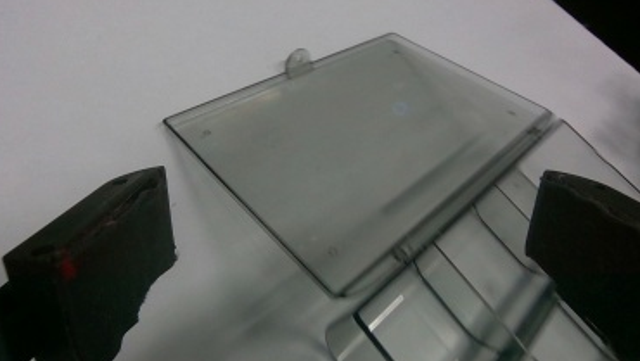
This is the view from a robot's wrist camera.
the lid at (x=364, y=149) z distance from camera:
22.3 centimetres
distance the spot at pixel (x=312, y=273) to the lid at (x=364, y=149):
8.3 centimetres
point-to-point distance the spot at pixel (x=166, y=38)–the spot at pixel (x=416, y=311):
20.4 centimetres
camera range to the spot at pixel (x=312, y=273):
17.5 centimetres
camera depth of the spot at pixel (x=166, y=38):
21.9 centimetres
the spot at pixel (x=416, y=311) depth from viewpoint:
18.0 centimetres
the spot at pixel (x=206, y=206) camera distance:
17.6 centimetres
